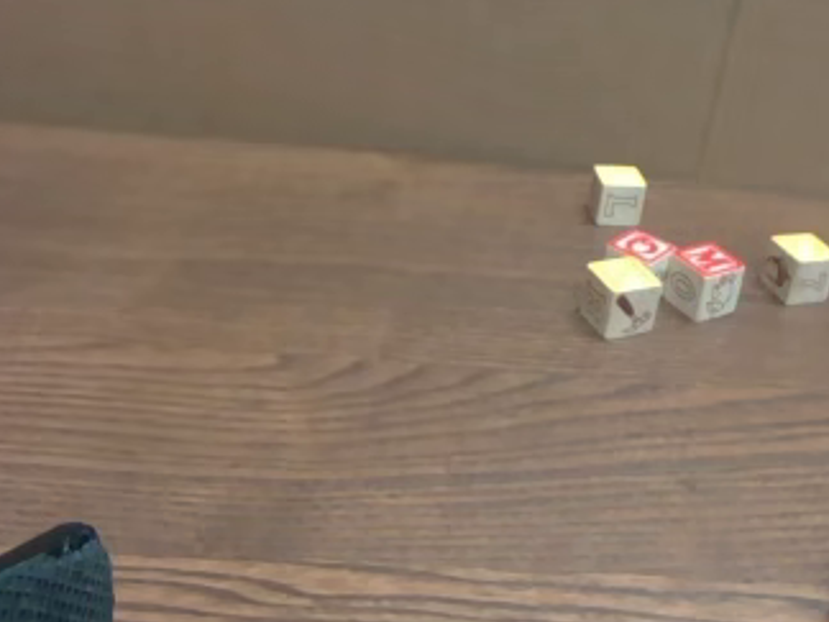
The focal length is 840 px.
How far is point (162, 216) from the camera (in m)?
0.499
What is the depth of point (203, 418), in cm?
35.0
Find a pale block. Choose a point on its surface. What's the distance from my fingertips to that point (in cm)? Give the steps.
Where the fingertips would meet: pixel (527, 572), depth ≈ 9.5 cm
Pale block: pixel (704, 272), depth ≈ 44.6 cm
Forward = object depth - fingertip depth = 44.6 - 9.5 = 35.1 cm
Right of the fingertips ≈ 9.1 cm
Down from the fingertips ≈ -3.7 cm
Distance = sqrt(forward^2 + right^2 + down^2) = sqrt(35.1^2 + 9.1^2 + (-3.7)^2) = 36.4 cm
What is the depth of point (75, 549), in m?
0.084
